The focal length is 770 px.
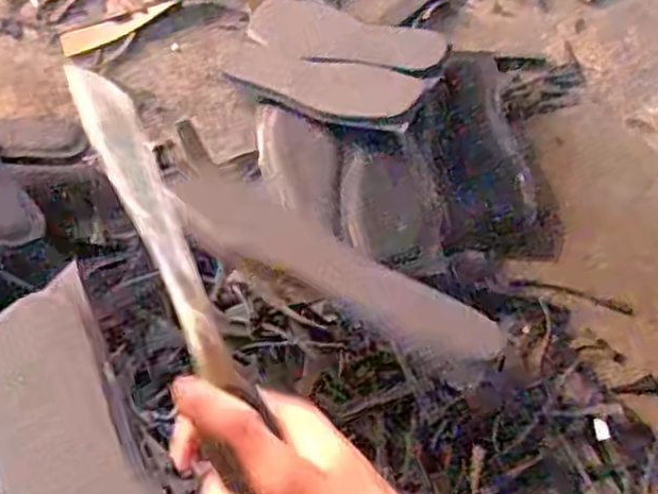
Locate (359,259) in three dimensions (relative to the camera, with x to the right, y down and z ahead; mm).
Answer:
(31, 13, 785)

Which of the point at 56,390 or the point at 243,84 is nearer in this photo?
the point at 56,390

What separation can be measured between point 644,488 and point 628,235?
9.86 inches

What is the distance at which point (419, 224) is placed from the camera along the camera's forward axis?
2.550 feet

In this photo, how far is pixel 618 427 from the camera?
0.71 metres

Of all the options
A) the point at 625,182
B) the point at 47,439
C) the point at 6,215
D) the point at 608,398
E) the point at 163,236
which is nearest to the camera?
the point at 47,439

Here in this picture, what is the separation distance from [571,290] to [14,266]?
52.8 centimetres

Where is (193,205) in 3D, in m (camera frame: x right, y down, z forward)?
(-0.142, -0.044, 0.799)

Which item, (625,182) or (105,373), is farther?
(625,182)

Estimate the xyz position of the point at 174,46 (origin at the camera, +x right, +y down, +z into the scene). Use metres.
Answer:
(-0.180, -0.235, 0.883)

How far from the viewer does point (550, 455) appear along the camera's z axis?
698 mm

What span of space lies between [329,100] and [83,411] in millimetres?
580

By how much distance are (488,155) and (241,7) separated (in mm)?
348

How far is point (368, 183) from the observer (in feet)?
2.60

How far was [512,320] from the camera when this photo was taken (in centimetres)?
75.2

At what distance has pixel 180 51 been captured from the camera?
0.88 metres

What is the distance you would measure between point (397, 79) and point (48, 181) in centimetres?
37.5

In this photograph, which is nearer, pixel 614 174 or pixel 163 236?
pixel 163 236

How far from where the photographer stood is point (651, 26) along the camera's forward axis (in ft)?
3.42

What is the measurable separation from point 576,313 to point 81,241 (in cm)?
48.0

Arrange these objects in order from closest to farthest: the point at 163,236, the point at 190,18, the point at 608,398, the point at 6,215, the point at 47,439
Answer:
the point at 47,439 → the point at 163,236 → the point at 6,215 → the point at 608,398 → the point at 190,18

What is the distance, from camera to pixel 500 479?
0.68 meters

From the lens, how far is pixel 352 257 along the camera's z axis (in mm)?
787
